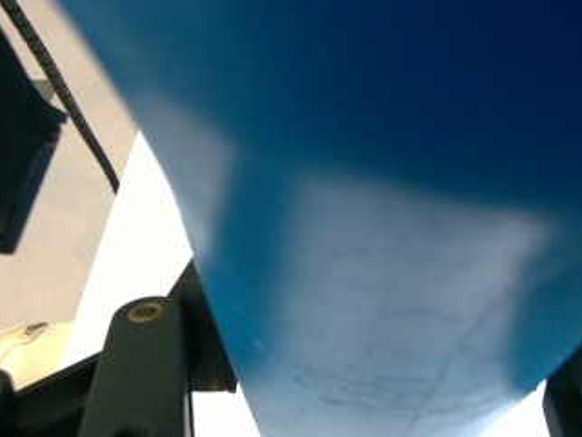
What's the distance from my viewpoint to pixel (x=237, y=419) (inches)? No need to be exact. roughly 6 inches
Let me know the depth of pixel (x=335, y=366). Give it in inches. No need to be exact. roughly 3 inches
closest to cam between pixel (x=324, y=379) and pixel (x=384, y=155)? pixel (x=384, y=155)
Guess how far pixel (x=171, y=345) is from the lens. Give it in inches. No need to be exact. roughly 3 inches
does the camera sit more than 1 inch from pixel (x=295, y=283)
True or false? true
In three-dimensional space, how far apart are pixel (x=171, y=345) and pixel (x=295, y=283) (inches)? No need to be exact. roughly 1 inch
